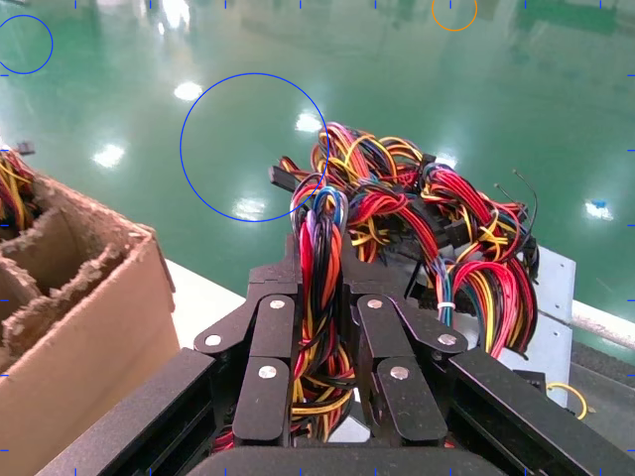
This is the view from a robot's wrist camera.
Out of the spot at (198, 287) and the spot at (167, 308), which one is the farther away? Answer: The spot at (198, 287) is deeper.
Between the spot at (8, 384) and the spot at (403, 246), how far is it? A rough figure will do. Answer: roughly 34cm
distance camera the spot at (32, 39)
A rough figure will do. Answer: I'd estimate 282cm.
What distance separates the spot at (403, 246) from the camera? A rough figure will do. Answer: It's 37cm away.
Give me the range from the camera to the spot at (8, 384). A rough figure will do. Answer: It's about 33cm away.
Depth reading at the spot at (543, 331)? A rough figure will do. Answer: Maybe 38cm.
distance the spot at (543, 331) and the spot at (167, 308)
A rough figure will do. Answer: About 41cm.
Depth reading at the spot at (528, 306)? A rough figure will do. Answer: Estimated at 35cm.
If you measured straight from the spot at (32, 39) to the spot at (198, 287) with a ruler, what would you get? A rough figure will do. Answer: The distance is about 307cm.
